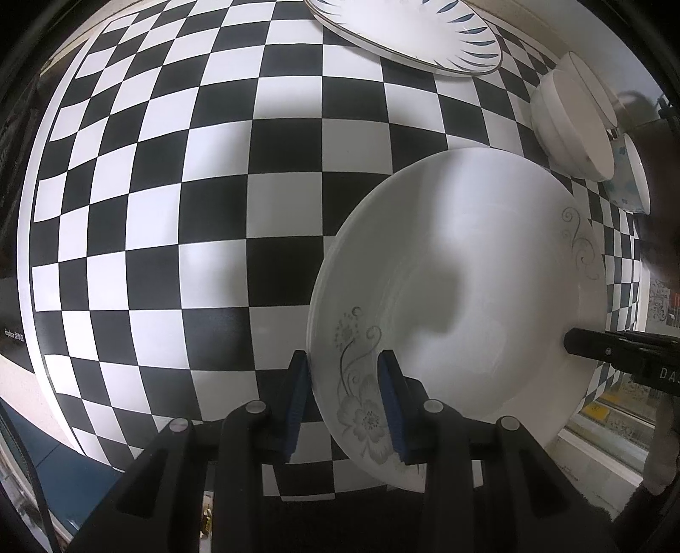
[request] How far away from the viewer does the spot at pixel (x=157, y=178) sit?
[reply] 128 millimeters
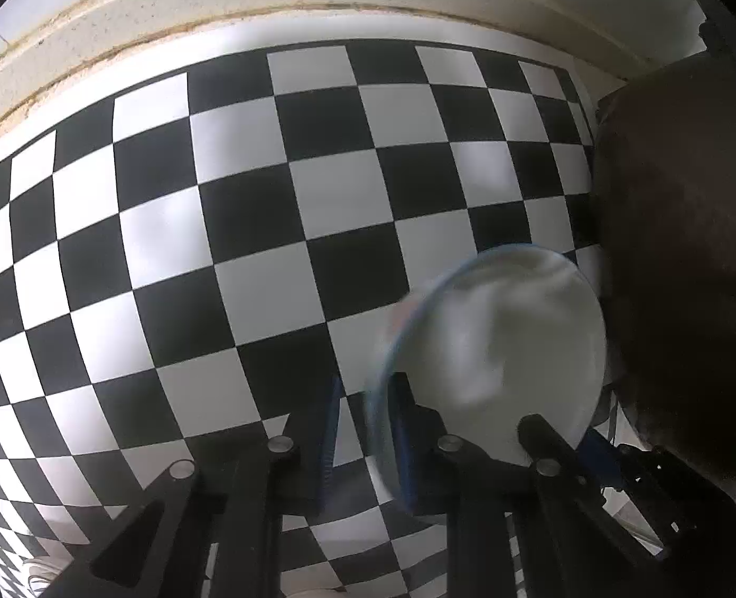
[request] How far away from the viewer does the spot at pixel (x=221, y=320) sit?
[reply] 133 millimeters
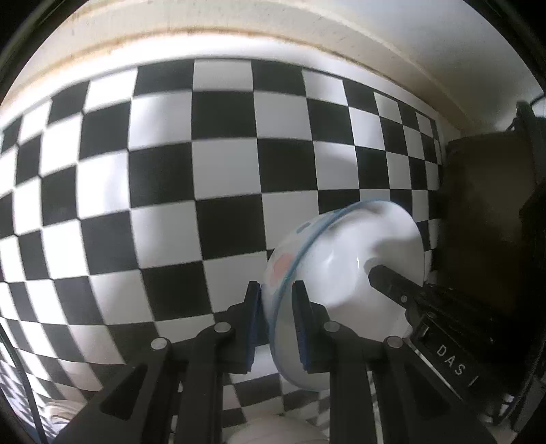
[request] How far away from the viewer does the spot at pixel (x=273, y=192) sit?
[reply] 138 millimeters
